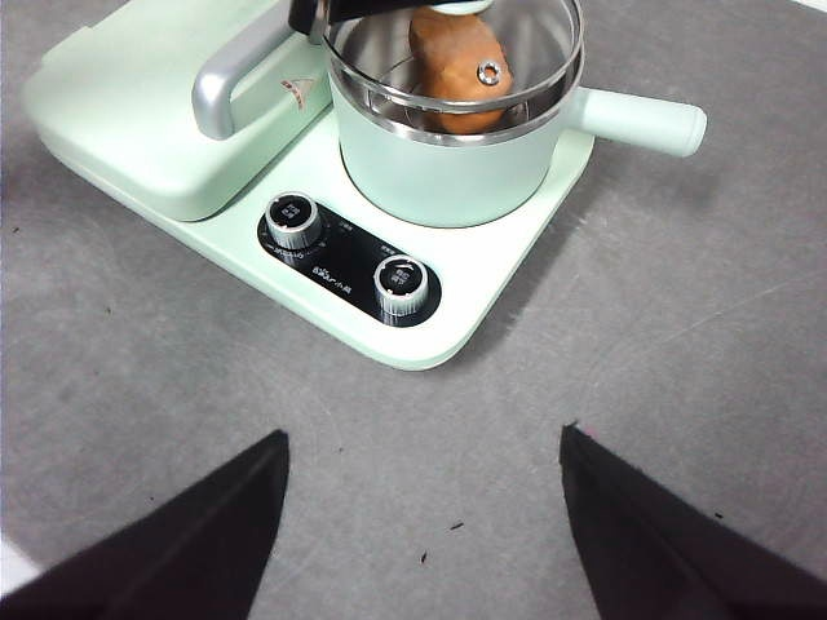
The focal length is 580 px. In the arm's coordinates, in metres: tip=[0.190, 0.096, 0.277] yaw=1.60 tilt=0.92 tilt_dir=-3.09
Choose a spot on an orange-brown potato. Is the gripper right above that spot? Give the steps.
Orange-brown potato: at (446, 76)
Spot straight below the gripper: (429, 589)
Error right in the image ≈ 0.010 m
Error up in the image ≈ 0.263 m
Image right, in the arm's axes = (cos(yaw), sin(yaw)) = (cos(1.60), sin(1.60)) = (-0.029, 1.000)
Image up, in the arm's axes = (-sin(yaw), cos(yaw)) = (-1.000, -0.029)
Move = error right * image right + error up * image up = 0.010 * (-0.029, 1.000) + 0.263 * (-1.000, -0.029) = (-0.263, 0.002) m
New position = tip + move = (0.190, 0.096) + (-0.263, 0.002) = (-0.073, 0.098) m
Length of the move = sqrt((-0.263)^2 + 0.002^2) = 0.263 m
Lined up (within 0.02 m)? 0.263 >= 0.02, so no
